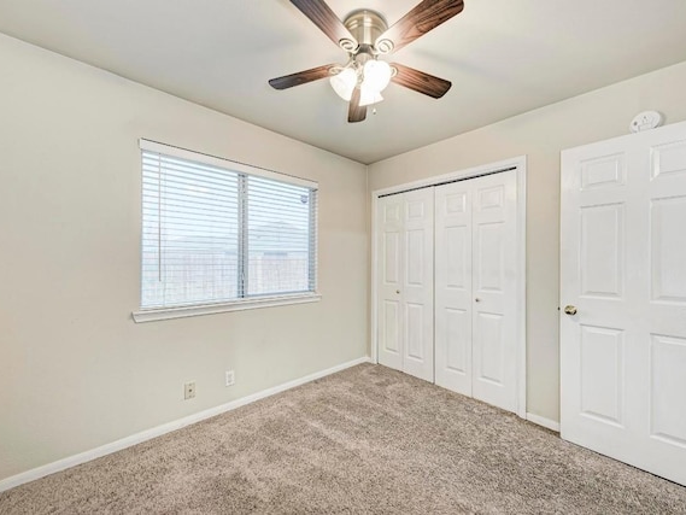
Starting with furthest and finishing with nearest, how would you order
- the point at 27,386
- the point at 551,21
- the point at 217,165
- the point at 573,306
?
the point at 217,165 > the point at 573,306 > the point at 27,386 > the point at 551,21

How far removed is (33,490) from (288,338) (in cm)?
178

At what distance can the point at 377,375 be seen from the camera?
3279 mm

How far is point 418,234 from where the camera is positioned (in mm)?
3244

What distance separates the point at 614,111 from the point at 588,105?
163 mm

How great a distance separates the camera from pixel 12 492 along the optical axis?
1.70 meters

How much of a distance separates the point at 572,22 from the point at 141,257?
2.85 m

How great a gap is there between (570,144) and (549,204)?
0.44 m

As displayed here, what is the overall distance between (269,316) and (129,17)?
219cm

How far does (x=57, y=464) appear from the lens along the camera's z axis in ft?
6.08

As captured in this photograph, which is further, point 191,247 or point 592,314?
point 191,247

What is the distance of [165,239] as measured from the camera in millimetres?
2285

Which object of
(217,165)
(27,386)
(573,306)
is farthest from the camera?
(217,165)

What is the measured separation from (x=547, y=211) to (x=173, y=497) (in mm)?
2984

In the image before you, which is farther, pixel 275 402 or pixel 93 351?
pixel 275 402

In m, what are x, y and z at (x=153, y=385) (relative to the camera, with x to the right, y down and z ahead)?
(-1.31, 0.89, 2.21)

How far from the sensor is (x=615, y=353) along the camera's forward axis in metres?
1.92

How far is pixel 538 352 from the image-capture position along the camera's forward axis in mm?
2358

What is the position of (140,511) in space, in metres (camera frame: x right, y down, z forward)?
(-1.00, 1.26, 1.56)

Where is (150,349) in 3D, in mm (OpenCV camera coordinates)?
(-1331, 636, 2192)

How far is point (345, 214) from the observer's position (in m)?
3.50

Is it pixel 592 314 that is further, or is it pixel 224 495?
pixel 592 314

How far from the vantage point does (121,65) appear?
196 cm
